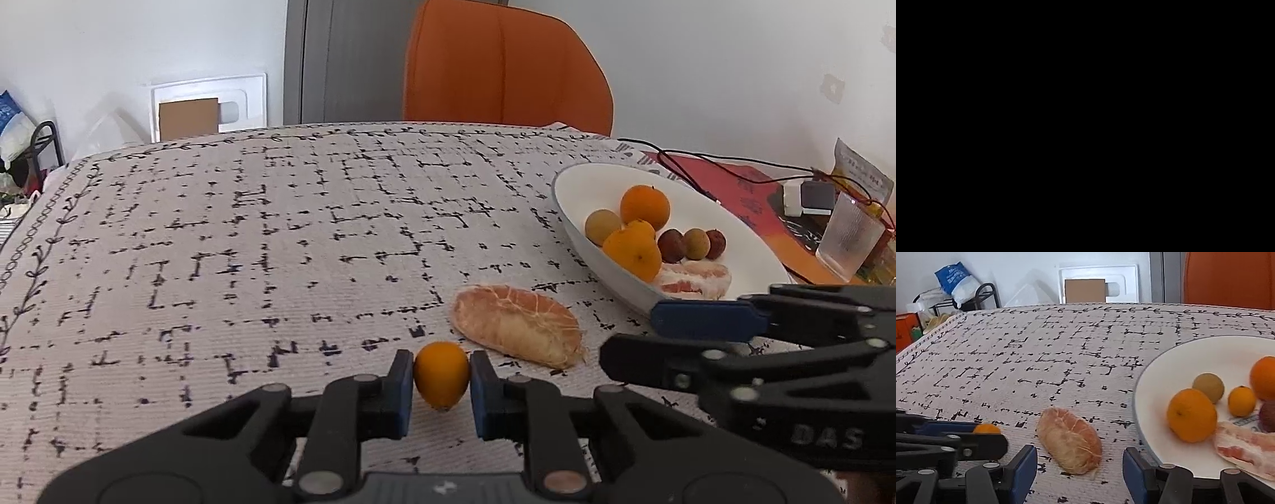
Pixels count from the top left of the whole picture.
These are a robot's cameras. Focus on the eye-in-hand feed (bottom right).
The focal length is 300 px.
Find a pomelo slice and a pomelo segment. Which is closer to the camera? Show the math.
Pomelo slice: at (1266, 450), depth ≈ 16.1 cm
Pomelo segment: at (1070, 442), depth ≈ 21.0 cm
Compare the depths: 16.1 < 21.0
Closer: pomelo slice
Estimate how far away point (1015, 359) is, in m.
0.35
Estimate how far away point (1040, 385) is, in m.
0.30
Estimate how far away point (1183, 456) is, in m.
0.19
